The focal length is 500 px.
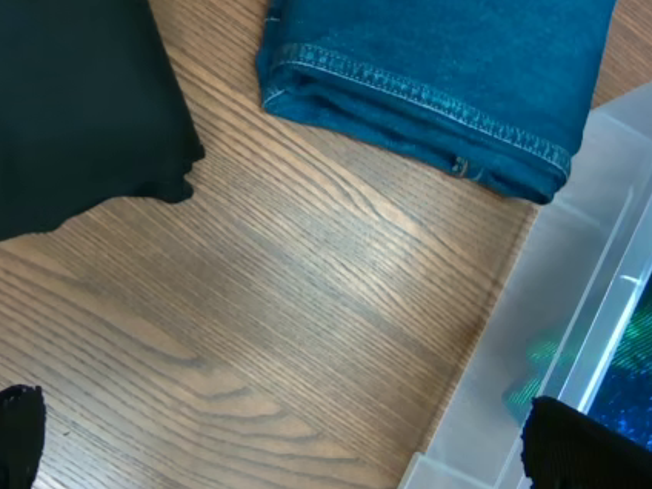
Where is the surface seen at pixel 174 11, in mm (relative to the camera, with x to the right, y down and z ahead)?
(-101, -156, 323)

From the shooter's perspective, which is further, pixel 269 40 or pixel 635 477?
pixel 269 40

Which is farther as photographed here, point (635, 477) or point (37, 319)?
point (37, 319)

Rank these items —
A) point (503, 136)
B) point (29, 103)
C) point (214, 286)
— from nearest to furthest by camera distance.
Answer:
point (29, 103)
point (503, 136)
point (214, 286)

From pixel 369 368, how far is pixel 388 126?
0.165 meters

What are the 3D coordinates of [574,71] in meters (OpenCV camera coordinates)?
(0.153, -0.108, 0.322)

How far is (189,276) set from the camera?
1.078 ft

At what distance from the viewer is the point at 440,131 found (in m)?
0.314

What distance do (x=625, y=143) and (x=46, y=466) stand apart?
46.3 centimetres

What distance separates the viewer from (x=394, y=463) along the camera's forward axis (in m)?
0.360

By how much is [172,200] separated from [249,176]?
5.6 cm

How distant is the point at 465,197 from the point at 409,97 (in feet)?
0.335

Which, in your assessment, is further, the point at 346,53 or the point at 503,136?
the point at 503,136

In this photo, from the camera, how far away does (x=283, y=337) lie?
34.2 centimetres

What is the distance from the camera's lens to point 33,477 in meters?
0.089

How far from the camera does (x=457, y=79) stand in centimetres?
29.9

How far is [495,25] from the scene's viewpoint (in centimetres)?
30.6

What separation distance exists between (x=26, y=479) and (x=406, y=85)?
0.266m

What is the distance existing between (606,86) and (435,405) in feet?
0.879

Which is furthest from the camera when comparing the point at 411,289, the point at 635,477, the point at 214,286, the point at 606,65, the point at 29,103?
the point at 606,65

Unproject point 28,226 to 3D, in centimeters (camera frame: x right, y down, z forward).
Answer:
(-17.4, -1.0, 27.7)

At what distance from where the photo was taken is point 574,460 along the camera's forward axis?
0.273ft

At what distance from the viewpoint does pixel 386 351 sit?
35.7 centimetres
